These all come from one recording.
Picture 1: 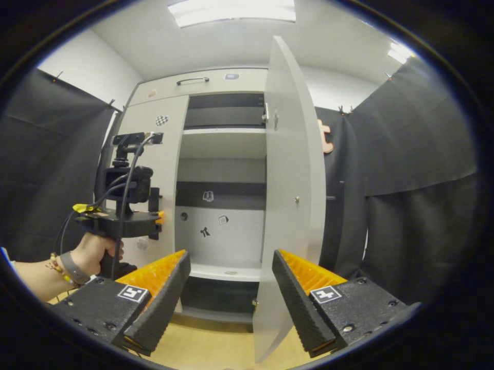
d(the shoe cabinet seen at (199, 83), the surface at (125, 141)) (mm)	366
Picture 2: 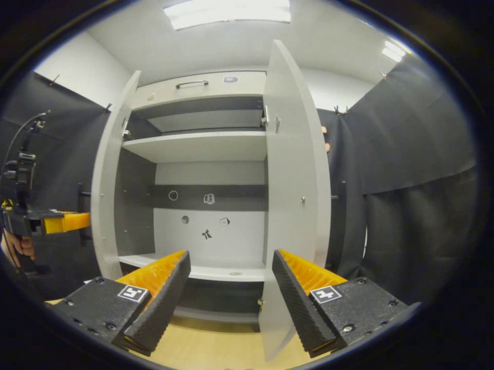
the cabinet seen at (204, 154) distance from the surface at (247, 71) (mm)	396
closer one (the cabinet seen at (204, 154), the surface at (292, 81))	surface at (292, 81)
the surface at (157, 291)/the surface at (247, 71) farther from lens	surface at (247, 71)
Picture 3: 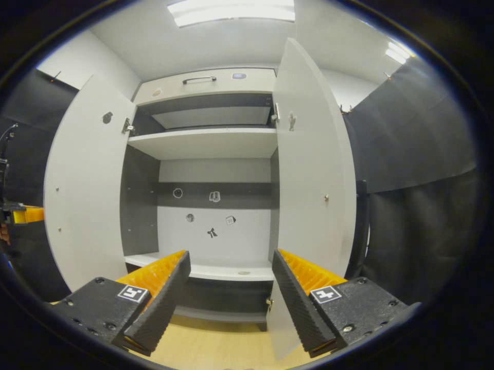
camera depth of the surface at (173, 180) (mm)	689
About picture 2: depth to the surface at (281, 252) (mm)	142
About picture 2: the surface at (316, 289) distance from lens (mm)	69
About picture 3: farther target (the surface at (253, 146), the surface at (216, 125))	surface at (216, 125)
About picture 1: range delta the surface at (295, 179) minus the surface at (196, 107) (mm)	-316
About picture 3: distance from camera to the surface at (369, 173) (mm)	908
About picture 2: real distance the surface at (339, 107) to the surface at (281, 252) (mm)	1509
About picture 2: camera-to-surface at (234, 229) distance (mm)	680
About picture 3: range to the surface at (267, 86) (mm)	423
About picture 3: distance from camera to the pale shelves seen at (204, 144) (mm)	498
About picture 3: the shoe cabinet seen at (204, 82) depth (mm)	423
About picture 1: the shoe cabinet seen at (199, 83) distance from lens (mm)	426
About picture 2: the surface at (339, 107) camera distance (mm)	1123
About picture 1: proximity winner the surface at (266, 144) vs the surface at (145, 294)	surface at (145, 294)
